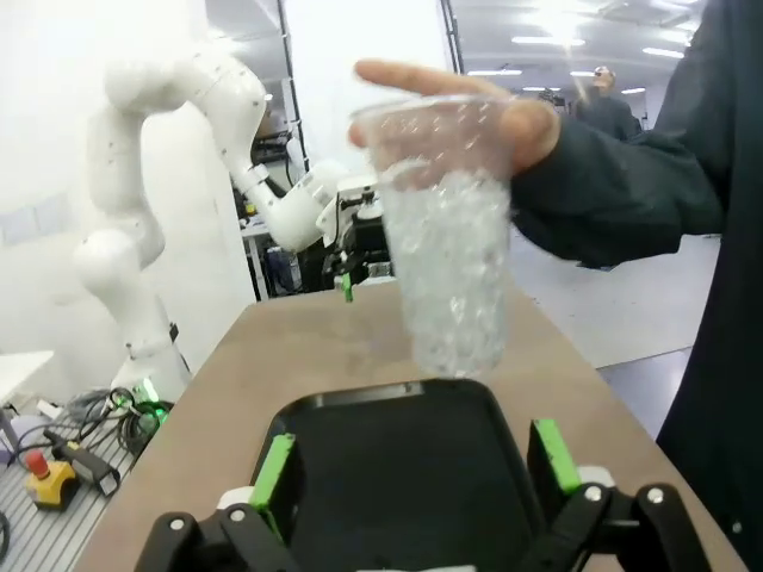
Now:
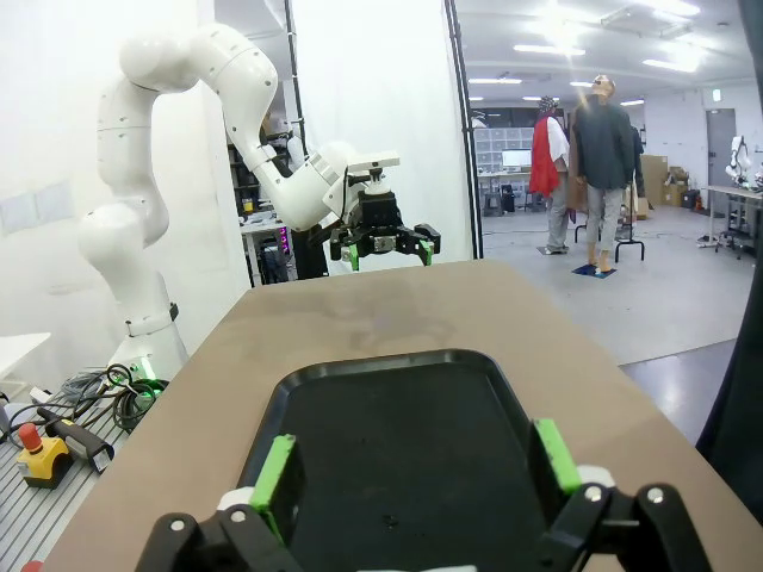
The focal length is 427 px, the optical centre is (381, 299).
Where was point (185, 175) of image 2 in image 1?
[183, 184]
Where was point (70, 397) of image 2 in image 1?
[76, 417]
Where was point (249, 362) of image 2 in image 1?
[247, 389]
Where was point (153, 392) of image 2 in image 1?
[155, 413]
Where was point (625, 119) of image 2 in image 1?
[626, 110]
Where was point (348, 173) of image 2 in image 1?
[340, 197]
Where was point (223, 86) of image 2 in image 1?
[210, 108]
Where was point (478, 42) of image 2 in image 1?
[476, 35]
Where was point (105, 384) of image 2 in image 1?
[108, 406]
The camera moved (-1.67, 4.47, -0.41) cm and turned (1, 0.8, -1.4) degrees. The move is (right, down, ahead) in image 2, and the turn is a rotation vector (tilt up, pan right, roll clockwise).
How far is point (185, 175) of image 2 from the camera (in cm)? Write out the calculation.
In image 1: (183, 184)
Lens distortion: too large to triangulate
Depth: about 160.5 cm
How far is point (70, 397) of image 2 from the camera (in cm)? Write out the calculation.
In image 1: (76, 417)
Lens distortion: too large to triangulate
Depth: about 74.9 cm
